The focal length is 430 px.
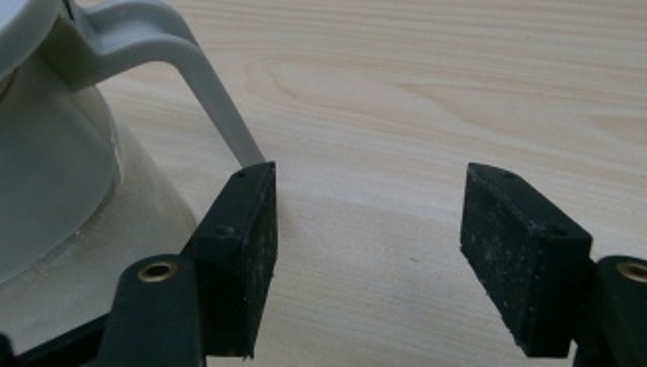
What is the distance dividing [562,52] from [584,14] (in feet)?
0.109

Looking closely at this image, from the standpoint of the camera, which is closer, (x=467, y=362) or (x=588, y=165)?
(x=467, y=362)

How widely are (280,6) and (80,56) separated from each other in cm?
17.7

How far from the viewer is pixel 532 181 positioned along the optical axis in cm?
17.3

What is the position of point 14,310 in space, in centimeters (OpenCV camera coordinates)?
(-8.2, 3.4, 11.7)

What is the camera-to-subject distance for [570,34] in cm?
21.4

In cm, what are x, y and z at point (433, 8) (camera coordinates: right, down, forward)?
(6.2, -9.8, 23.7)

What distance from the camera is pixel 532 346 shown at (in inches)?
2.97

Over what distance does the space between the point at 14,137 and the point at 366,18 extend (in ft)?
0.635

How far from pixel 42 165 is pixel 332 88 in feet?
0.466

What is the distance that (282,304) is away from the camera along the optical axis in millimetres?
159

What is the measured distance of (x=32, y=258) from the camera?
0.105m

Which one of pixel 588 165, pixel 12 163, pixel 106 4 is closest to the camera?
pixel 12 163

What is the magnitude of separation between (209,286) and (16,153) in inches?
2.07

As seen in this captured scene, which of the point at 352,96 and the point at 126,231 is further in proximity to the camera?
the point at 352,96

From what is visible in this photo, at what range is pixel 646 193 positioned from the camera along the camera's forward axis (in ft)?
0.538

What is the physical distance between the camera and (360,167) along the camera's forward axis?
187 millimetres

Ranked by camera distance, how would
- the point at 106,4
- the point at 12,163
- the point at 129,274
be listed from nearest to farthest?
the point at 129,274 < the point at 12,163 < the point at 106,4

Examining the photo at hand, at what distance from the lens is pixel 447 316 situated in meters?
0.150

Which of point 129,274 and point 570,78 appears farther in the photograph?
point 570,78

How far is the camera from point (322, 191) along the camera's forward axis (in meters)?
0.183

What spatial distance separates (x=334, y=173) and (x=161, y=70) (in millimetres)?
121

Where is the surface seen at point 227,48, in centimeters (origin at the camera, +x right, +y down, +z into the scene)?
(-5.4, -7.6, 24.0)
